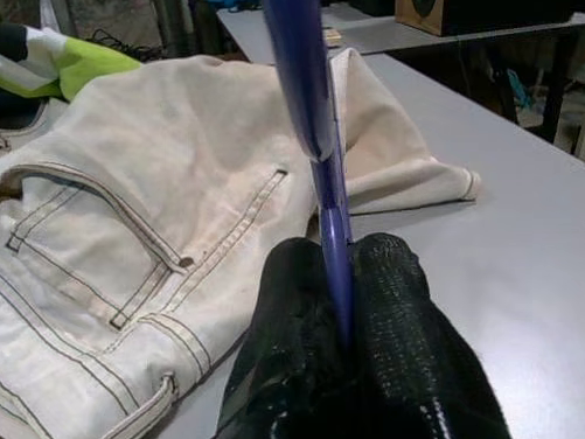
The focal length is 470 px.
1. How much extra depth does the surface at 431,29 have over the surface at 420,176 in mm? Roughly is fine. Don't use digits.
five hundred thirty-two millimetres
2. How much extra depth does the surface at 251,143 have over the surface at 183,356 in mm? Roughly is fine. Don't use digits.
one hundred seventeen millimetres
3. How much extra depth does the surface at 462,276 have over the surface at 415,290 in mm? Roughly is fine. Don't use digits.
two hundred nineteen millimetres
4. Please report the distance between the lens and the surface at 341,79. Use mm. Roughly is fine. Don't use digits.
three hundred thirty-nine millimetres
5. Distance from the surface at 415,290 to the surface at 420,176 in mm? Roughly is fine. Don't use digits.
two hundred ninety-eight millimetres
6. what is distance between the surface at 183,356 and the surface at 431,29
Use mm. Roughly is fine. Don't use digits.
eight hundred fifty-three millimetres
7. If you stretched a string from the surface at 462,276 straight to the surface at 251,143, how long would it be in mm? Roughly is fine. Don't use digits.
one hundred sixty-eight millimetres
